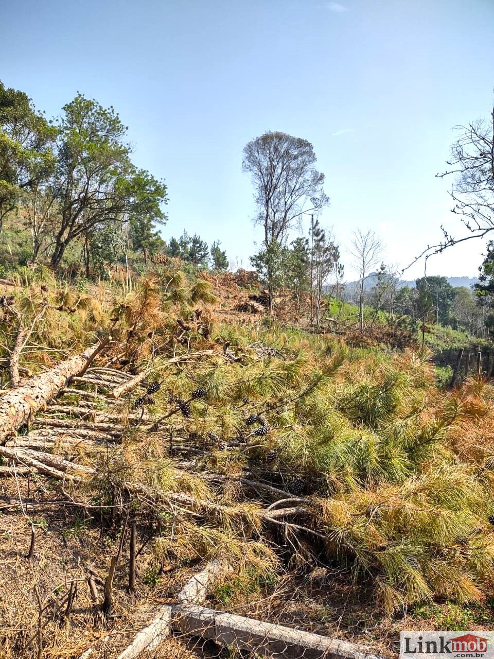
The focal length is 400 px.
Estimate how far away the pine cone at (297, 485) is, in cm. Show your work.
Endpoints: (296, 475), (296, 496)
Physical span ≈ 13.8 cm
Apparent span = 496 − 475 = 21 px
Distance = focal length × physical span / apparent span = 400 × 13.8 / 21 = 262.9 cm
